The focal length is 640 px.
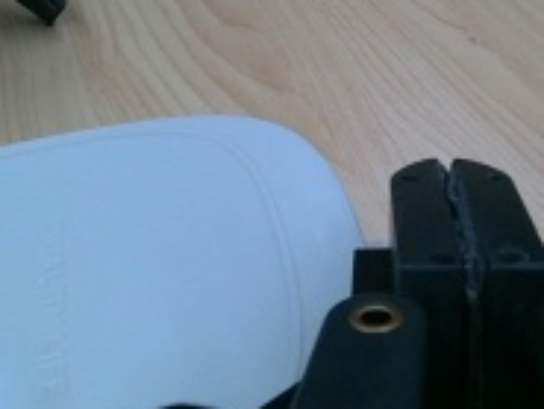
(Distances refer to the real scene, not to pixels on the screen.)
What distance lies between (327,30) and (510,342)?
265 mm

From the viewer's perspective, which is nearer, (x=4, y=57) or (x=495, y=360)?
(x=495, y=360)

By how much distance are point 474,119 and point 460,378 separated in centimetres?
21.4

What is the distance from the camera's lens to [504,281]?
0.251 feet

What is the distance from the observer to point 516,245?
0.08 meters

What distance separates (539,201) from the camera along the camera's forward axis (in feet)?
0.80

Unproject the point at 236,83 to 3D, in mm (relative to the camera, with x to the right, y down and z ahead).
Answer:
(-15, -56, 303)

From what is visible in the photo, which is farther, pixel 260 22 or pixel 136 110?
pixel 260 22

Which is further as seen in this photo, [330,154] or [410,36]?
[410,36]

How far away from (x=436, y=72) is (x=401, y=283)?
236 mm

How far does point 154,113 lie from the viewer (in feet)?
0.97

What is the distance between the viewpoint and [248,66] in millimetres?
310

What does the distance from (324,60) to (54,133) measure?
12.3cm

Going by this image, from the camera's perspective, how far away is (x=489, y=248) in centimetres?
8.1

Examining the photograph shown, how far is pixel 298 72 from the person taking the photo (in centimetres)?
30.4

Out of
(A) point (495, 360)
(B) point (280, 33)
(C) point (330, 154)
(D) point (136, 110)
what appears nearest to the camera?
(A) point (495, 360)

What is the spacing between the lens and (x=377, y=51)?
1.010 ft

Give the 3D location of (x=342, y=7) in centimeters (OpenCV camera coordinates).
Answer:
(3.8, -10.4, 33.2)

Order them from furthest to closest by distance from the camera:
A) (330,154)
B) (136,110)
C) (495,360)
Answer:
(136,110)
(330,154)
(495,360)

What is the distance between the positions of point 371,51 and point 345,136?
2.31 inches

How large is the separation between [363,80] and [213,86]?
6.9 centimetres

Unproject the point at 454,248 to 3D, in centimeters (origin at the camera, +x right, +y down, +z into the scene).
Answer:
(2.4, 0.6, 8.3)

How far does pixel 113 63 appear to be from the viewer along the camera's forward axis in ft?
1.05
